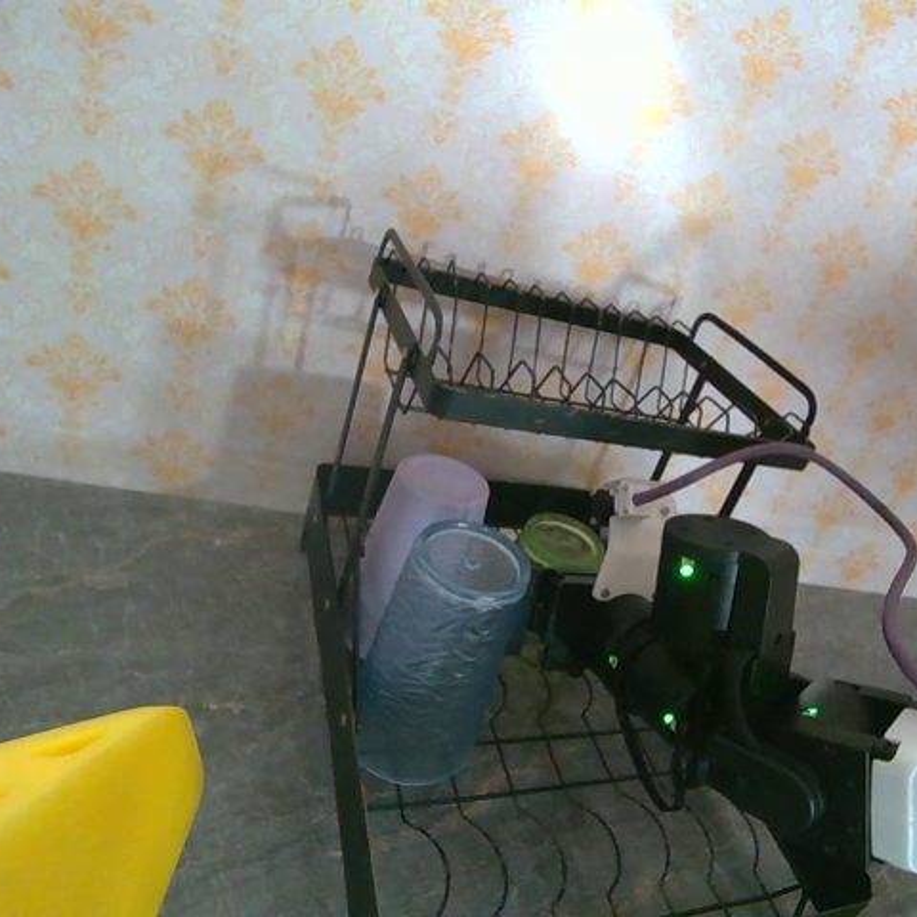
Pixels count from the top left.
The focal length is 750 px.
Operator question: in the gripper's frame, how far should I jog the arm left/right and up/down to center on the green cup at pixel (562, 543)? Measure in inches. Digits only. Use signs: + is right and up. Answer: -0.5, -7.4
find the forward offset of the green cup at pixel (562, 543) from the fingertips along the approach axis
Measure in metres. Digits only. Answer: 0.344
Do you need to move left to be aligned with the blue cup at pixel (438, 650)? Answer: yes
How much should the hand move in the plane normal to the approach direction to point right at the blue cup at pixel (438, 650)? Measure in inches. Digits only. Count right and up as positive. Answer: -2.9, -7.2
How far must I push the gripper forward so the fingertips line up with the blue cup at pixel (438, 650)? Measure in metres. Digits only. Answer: 0.233
